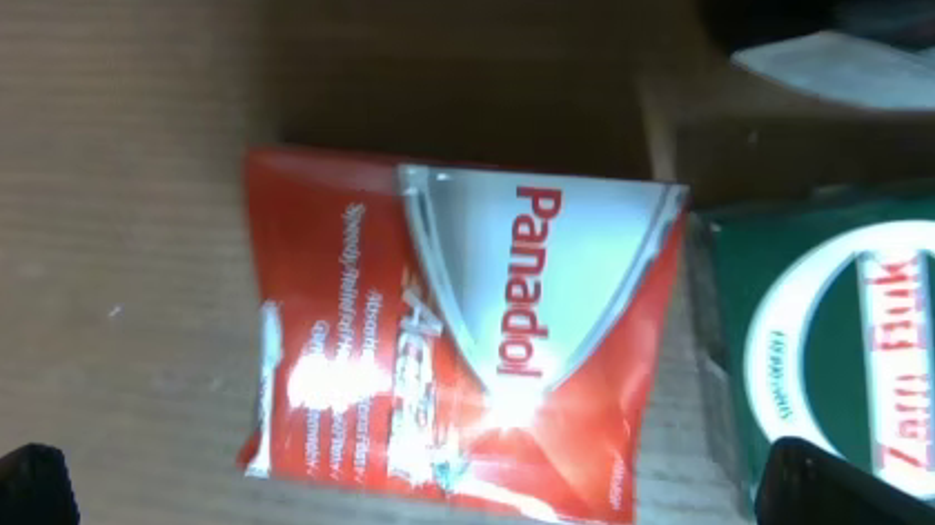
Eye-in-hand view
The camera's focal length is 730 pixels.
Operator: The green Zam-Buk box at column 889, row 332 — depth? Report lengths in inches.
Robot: It's 5.4 inches away.
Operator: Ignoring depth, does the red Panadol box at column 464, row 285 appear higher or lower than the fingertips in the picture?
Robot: In the picture, the red Panadol box at column 464, row 285 appears higher than the fingertips.
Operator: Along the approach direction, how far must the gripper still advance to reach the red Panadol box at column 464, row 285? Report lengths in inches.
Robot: Roughly 1.9 inches ahead of the tips.
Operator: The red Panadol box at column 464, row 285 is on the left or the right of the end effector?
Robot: I'd say right.
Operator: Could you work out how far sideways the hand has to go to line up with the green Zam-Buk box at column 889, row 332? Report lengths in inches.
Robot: Estimate: 3.7 inches right.
